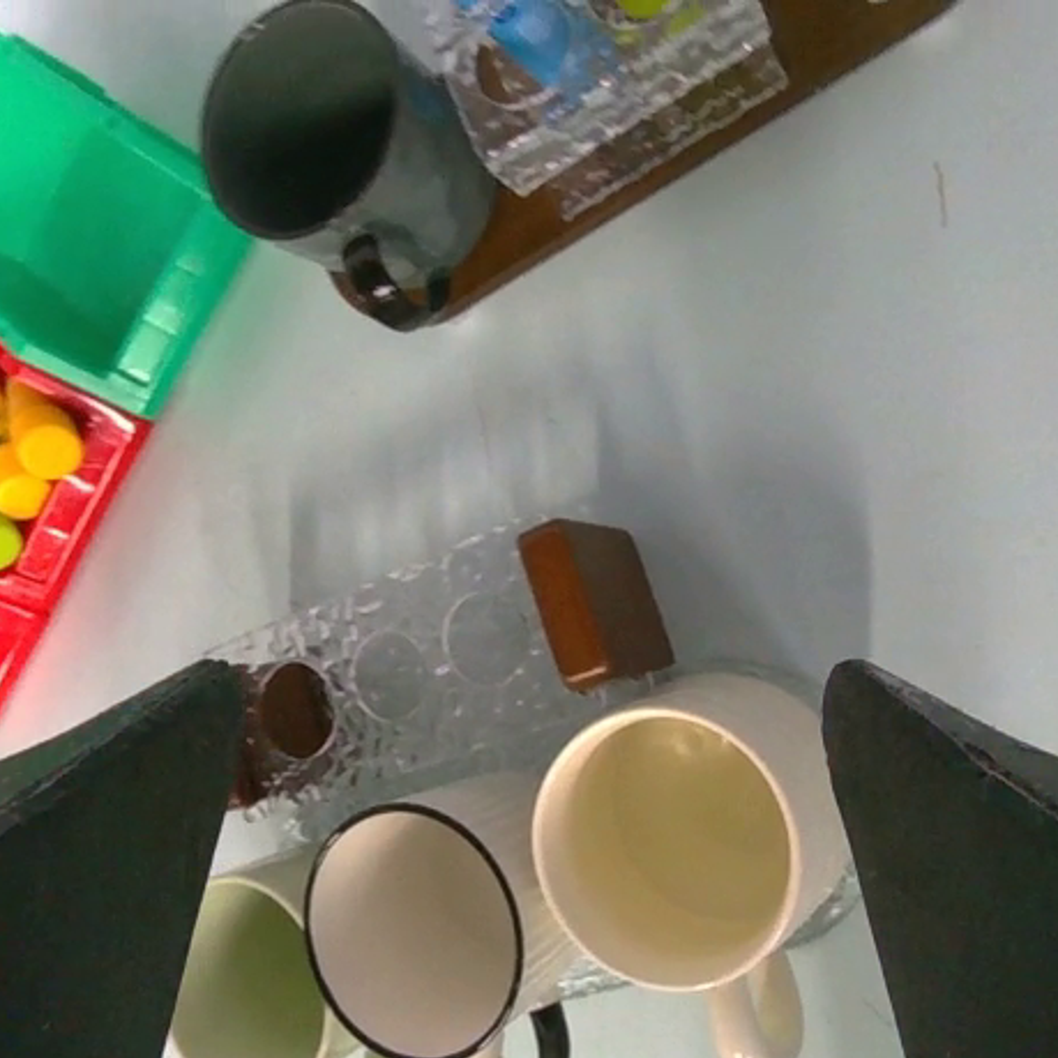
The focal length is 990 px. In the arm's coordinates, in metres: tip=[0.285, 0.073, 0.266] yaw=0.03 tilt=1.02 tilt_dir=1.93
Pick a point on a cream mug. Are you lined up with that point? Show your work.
Cream mug: pixel (690, 840)
Going straight down, the gripper lands at: (838, 634)
Error right in the picture ≈ -0.058 m
Error up in the picture ≈ -0.083 m
Picture right, in the arm's axes = (cos(yaw), sin(yaw)) = (cos(0.03), sin(0.03)) = (1.000, 0.030)
Picture up, in the arm's axes = (-sin(yaw), cos(yaw)) = (-0.030, 1.000)
Move = error right · picture right + error up · picture up = -0.058 · (1.000, 0.030) + (-0.083) · (-0.030, 1.000) = (-0.056, -0.085) m
Target = tip + move = (0.285, 0.073) + (-0.056, -0.085) = (0.229, -0.012) m
Distance to move = √((-0.056)² + (-0.085)²) = 0.102 m
Lined up (within 0.02 m)? 0.102 ≥ 0.02, so no
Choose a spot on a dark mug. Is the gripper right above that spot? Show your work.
Dark mug: pixel (376, 174)
Going straight down, the gripper lands at: (838, 634)
Error right in the picture ≈ -0.132 m
Error up in the picture ≈ 0.159 m
Picture right, in the arm's axes = (cos(yaw), sin(yaw)) = (cos(0.03), sin(0.03)) = (1.000, 0.030)
Picture up, in the arm's axes = (-sin(yaw), cos(yaw)) = (-0.030, 1.000)
Move = error right · picture right + error up · picture up = -0.132 · (1.000, 0.030) + 0.159 · (-0.030, 1.000) = (-0.137, 0.155) m
Target = tip + move = (0.285, 0.073) + (-0.137, 0.155) = (0.148, 0.228) m
Distance to move = √((-0.137)² + 0.155²) = 0.207 m
Lined up (within 0.02 m)? 0.207 ≥ 0.02, so no
